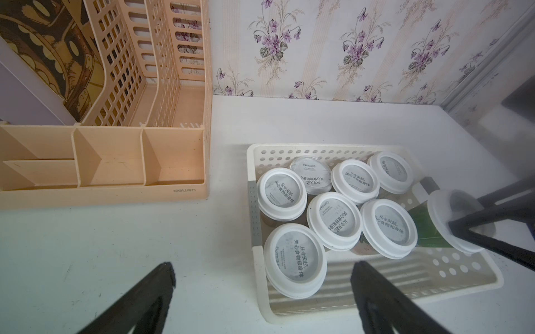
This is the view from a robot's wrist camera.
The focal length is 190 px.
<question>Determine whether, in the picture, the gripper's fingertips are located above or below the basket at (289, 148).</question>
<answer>Below.</answer>
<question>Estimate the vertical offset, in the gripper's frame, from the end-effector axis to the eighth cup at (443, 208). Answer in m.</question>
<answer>down: 0.057</answer>
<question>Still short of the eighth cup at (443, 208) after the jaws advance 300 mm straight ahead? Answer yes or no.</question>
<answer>No.</answer>
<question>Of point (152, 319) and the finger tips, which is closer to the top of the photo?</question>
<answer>The finger tips.</answer>
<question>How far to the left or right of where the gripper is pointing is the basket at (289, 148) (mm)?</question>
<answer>right: 40</answer>
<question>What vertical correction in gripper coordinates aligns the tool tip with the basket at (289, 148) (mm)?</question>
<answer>down: 27</answer>
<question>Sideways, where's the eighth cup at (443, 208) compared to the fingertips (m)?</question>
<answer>right: 0.216</answer>
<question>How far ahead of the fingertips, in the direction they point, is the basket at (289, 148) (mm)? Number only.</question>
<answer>219</answer>
